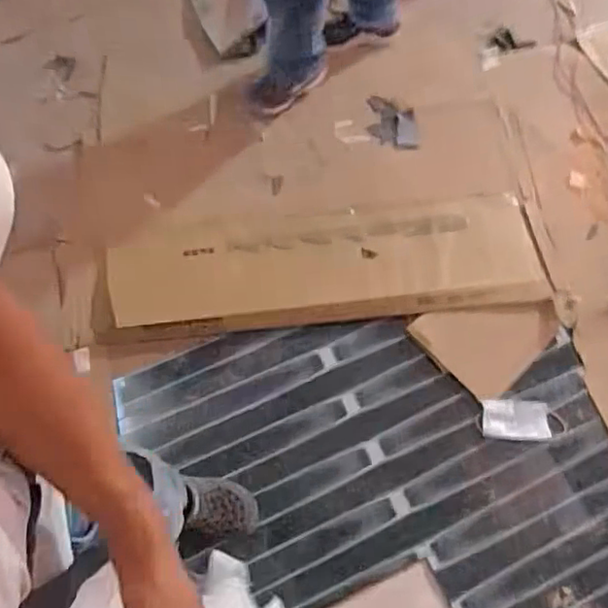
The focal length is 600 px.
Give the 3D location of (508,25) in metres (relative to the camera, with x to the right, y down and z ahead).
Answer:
(0.654, -0.890, 1.906)

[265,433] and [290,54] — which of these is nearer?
[265,433]

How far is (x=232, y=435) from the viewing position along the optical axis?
4.882ft

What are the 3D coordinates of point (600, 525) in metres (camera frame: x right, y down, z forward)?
(0.709, 0.530, 1.423)

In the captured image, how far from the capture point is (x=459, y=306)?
5.258 feet

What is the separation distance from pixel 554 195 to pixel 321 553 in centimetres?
116.7

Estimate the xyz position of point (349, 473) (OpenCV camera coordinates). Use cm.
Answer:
(11.0, 41.2, 144.9)

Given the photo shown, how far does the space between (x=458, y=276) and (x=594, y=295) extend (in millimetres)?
388

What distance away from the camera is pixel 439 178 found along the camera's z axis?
67.22 inches

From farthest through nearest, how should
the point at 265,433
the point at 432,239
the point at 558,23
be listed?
the point at 558,23 > the point at 432,239 > the point at 265,433

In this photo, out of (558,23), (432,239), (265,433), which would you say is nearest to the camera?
(265,433)

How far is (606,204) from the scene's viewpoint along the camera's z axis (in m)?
1.690

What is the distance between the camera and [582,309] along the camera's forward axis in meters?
1.581

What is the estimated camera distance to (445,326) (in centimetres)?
158.0

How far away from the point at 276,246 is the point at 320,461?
0.598 metres

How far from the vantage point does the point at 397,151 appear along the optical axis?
1767mm

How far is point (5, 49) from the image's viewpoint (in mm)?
1882

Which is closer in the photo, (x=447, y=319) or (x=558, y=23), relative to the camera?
(x=447, y=319)

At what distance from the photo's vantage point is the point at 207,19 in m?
1.901

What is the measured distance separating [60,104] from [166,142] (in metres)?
0.378

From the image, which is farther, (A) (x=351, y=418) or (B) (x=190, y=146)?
(B) (x=190, y=146)

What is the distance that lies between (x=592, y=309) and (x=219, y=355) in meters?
0.990

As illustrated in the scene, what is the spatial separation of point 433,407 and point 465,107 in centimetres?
92.9
